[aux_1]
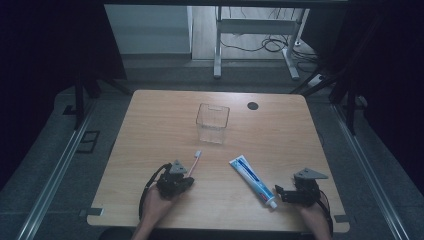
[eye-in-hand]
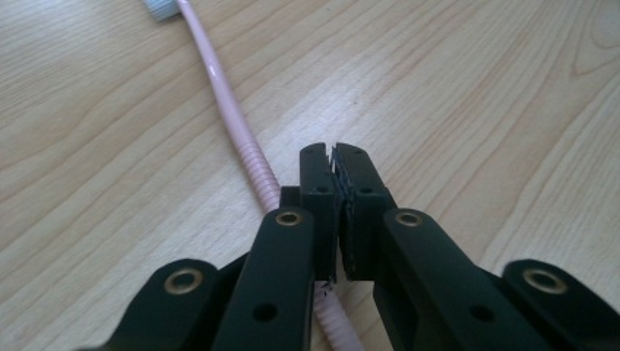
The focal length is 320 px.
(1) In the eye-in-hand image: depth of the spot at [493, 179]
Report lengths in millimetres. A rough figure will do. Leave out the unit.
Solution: 127
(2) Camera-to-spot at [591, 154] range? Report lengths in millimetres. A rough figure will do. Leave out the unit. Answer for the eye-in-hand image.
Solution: 138
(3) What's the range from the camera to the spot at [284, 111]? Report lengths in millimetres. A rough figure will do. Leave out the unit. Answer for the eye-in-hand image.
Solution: 127
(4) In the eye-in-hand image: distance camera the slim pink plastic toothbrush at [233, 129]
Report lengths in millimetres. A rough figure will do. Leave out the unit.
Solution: 117
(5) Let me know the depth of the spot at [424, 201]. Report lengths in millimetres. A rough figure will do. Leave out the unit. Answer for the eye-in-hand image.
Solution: 120
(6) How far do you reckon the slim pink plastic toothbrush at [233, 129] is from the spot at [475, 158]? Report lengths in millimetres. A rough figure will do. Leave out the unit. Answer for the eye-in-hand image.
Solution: 98
